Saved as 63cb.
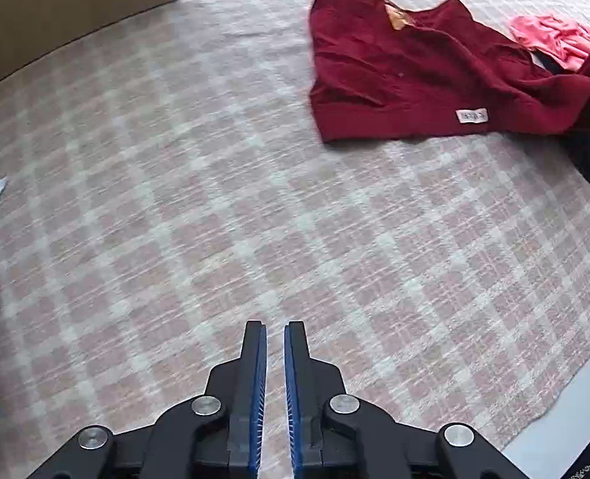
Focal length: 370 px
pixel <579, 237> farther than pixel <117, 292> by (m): 0.056
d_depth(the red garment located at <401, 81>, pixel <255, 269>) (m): 0.072
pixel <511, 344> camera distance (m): 0.243
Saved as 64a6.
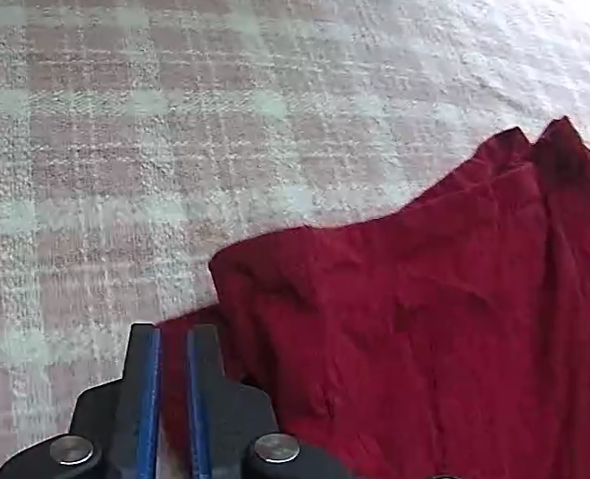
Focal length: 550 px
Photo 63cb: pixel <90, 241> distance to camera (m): 0.242
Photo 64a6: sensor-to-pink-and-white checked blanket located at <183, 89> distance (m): 0.191
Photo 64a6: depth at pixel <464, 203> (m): 0.212
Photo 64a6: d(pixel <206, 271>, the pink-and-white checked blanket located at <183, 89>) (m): 0.068
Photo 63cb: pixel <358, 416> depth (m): 0.073
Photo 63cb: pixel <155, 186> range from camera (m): 0.263
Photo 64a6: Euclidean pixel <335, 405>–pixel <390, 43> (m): 0.175
